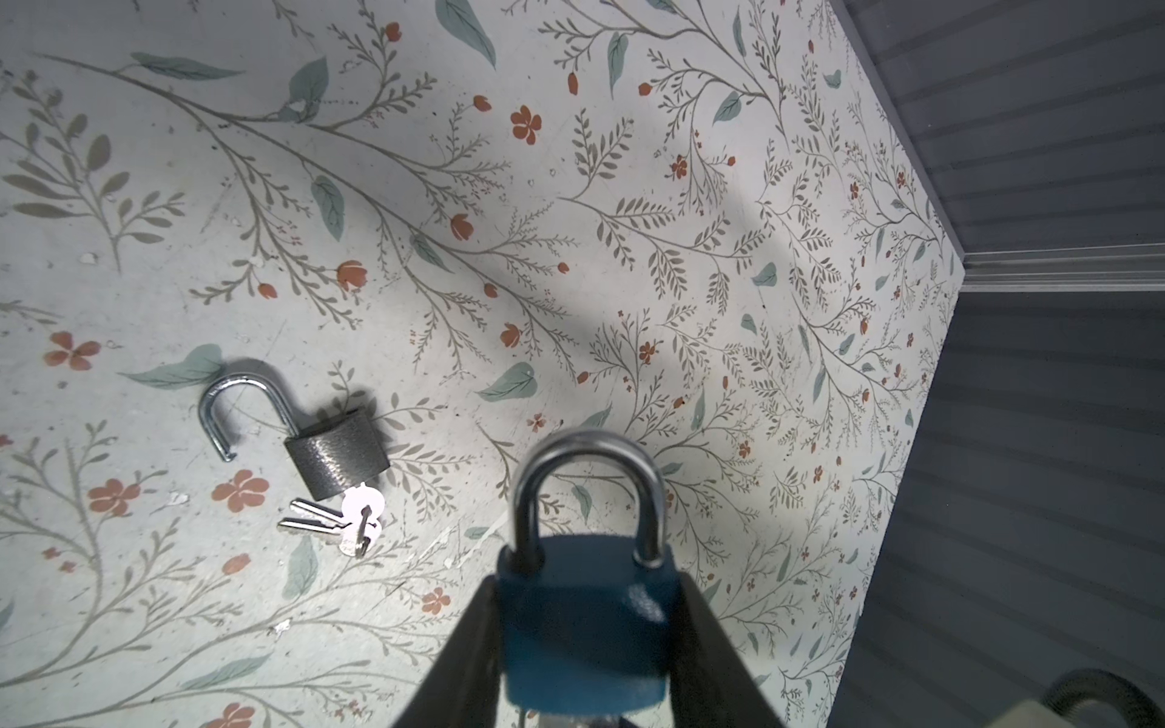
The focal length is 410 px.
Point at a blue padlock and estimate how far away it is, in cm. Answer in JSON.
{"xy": [588, 593], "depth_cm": 7.8}
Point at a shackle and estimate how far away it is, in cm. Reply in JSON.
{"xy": [576, 443], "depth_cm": 7.9}
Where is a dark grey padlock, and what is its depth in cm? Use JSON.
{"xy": [337, 453], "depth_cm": 17.2}
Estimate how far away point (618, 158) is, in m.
0.240
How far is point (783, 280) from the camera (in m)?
0.339
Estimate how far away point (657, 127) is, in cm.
25.2
